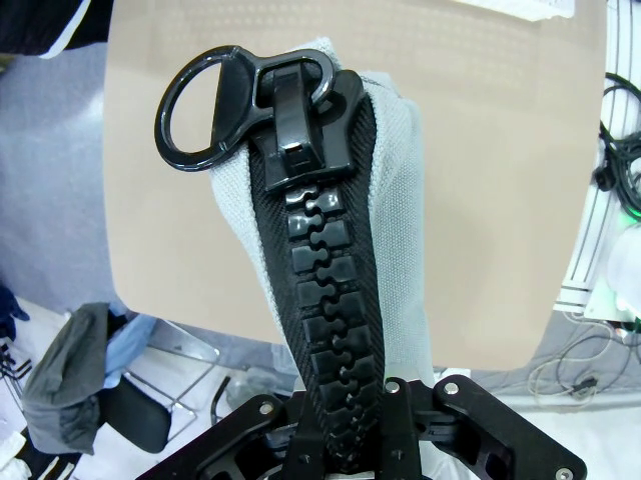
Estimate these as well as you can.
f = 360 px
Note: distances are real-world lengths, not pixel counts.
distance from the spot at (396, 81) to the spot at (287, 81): 291 mm
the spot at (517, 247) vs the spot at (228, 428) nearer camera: The spot at (228, 428)
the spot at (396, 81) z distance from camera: 335 mm
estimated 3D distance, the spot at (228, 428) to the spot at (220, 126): 83 mm
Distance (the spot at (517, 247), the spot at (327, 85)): 366 mm
